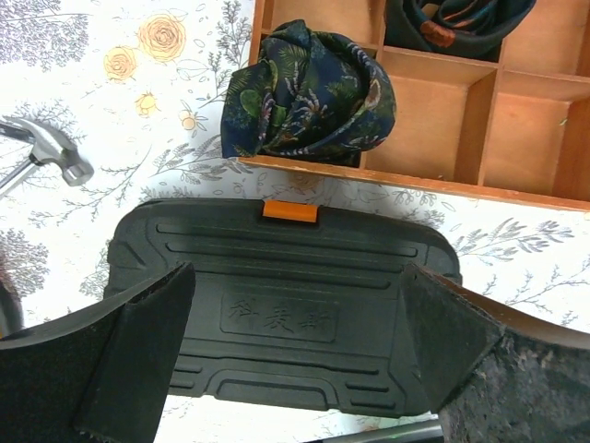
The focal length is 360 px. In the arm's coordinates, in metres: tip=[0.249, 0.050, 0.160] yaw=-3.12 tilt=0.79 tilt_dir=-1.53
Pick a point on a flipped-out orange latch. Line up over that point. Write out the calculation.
Flipped-out orange latch: at (275, 209)
Spot straight below the gripper: (301, 242)
Gap right in the image: about -0.018 m
Gap up in the image: about 0.021 m
Image right, in the arm's axes = (cos(yaw), sin(yaw)) = (cos(-3.12), sin(-3.12)) = (-1.000, -0.022)
Image up, in the arm's axes = (-sin(yaw), cos(yaw)) = (0.022, -1.000)
Move = gap right * image right + gap up * image up = -0.018 * (-1.000, -0.022) + 0.021 * (0.022, -1.000) = (0.018, -0.021) m
Target = tip + move = (0.249, 0.050) + (0.018, -0.021) = (0.267, 0.029) m
Distance to move = sqrt(0.018^2 + (-0.021)^2) = 0.028 m
Lined up before the move (within 0.02 m)? 0.028 >= 0.02, so no
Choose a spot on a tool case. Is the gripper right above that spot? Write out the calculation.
Tool case: at (296, 325)
Spot straight below the gripper: (301, 242)
Gap right in the image: about -0.003 m
Gap up in the image: about -0.057 m
Image right, in the arm's axes = (cos(yaw), sin(yaw)) = (cos(-3.12), sin(-3.12)) = (-1.000, -0.022)
Image up, in the arm's axes = (-sin(yaw), cos(yaw)) = (0.022, -1.000)
Move = gap right * image right + gap up * image up = -0.003 * (-1.000, -0.022) + (-0.057) * (0.022, -1.000) = (0.002, 0.057) m
Target = tip + move = (0.249, 0.050) + (0.002, 0.057) = (0.251, 0.107) m
Distance to move = sqrt(0.002^2 + 0.057^2) = 0.057 m
Lined up (within 0.02 m)? 0.057 >= 0.02, so no
